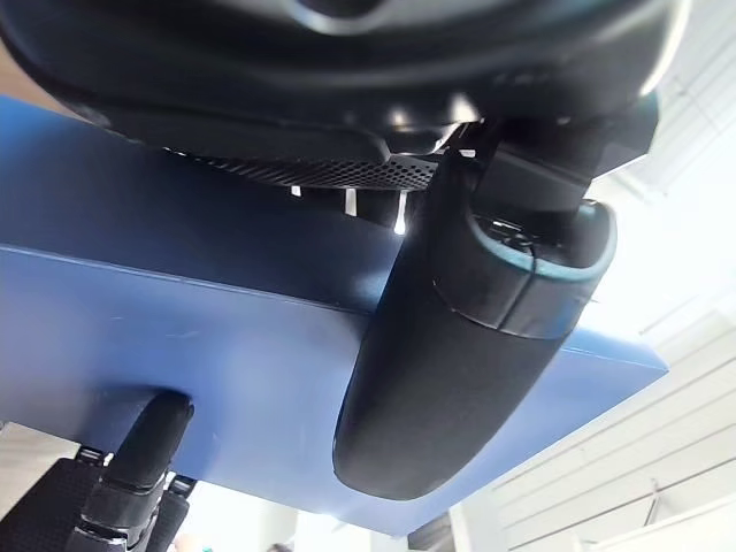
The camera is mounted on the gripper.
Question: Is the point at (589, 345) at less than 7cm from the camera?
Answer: no

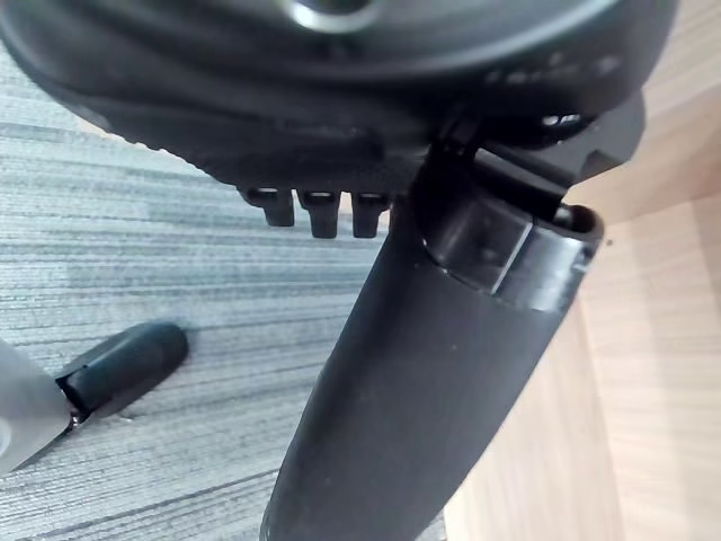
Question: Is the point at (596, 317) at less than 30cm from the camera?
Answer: no

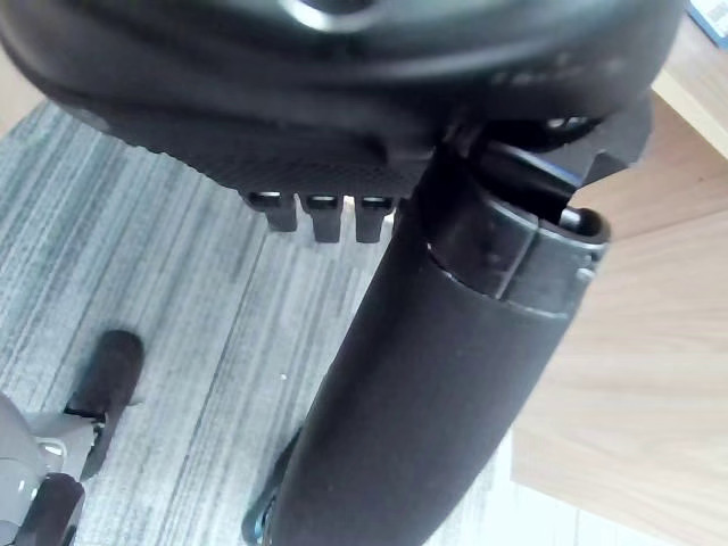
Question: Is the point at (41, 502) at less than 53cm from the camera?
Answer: yes

